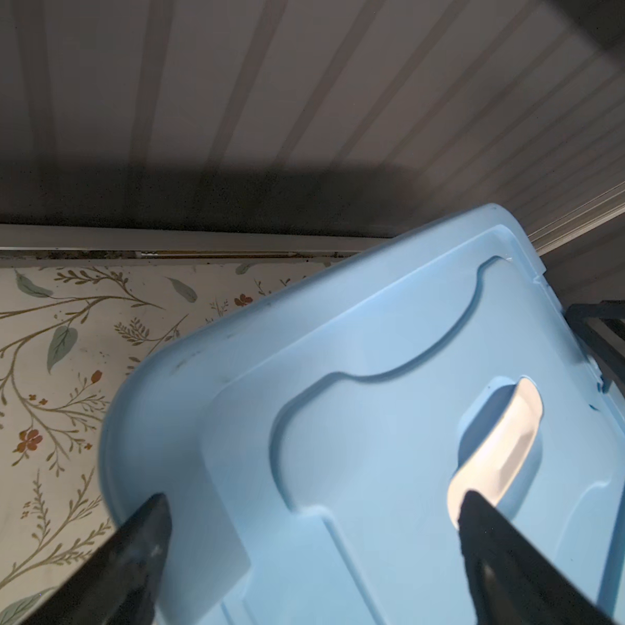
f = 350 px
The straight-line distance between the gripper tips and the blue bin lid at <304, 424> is 3.9 centimetres.
